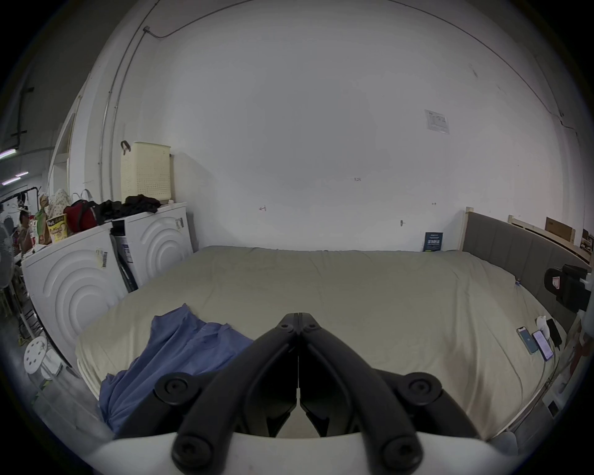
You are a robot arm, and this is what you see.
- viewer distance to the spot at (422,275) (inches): 29.0
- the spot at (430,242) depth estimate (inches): 43.8
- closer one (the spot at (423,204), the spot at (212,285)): spot at (212,285)
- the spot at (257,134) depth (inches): 42.2
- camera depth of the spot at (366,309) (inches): 21.9
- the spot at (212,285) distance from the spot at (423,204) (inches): 55.6
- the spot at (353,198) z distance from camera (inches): 44.0
